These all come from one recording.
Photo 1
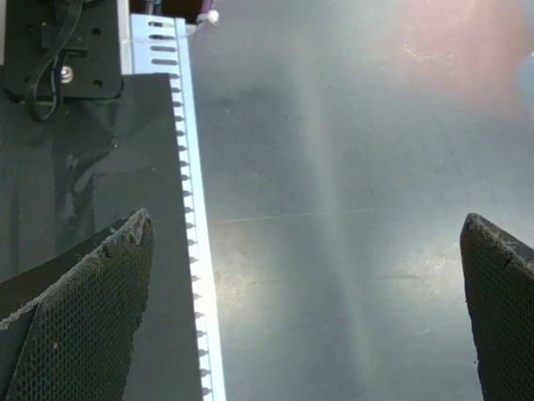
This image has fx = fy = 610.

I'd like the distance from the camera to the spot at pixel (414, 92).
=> 0.494 meters
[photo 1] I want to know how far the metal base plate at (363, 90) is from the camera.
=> 0.478 meters
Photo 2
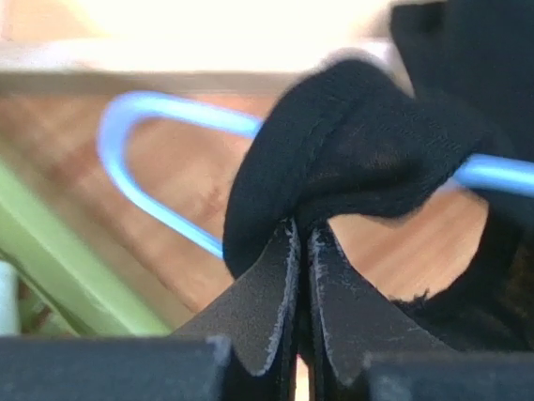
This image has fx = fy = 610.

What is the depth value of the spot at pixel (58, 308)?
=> 0.327 meters
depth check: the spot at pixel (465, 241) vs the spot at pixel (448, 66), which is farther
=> The spot at pixel (465, 241)
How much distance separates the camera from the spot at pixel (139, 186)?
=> 0.347 meters
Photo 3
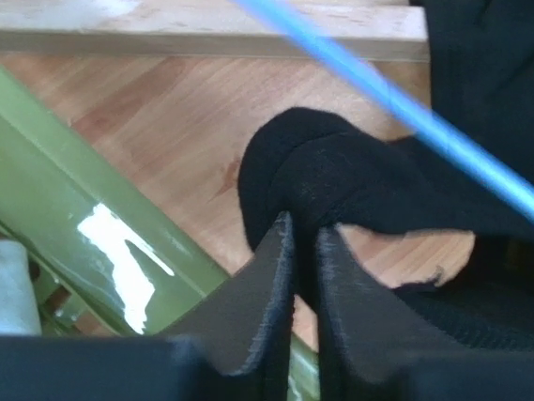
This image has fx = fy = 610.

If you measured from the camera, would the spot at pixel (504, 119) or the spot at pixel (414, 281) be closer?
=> The spot at pixel (504, 119)
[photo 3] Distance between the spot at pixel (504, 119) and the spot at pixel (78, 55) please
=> 0.218 meters
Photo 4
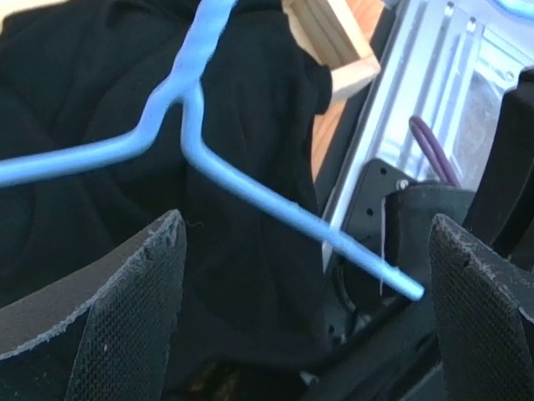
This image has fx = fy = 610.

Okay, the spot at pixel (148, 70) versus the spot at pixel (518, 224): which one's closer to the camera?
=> The spot at pixel (518, 224)
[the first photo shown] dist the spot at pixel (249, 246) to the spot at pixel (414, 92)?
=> 0.203 meters
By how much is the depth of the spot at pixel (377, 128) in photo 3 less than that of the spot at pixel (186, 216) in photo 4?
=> 0.069 meters
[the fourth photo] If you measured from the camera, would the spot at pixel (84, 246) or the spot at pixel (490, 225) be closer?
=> The spot at pixel (490, 225)
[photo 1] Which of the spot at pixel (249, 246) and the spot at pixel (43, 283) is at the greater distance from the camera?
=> The spot at pixel (249, 246)
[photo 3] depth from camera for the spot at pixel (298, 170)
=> 0.155 meters
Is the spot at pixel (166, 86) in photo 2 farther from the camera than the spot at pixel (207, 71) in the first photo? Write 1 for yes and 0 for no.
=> 0
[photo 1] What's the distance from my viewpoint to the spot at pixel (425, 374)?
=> 0.405 meters
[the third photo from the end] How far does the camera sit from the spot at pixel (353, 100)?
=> 0.139 meters
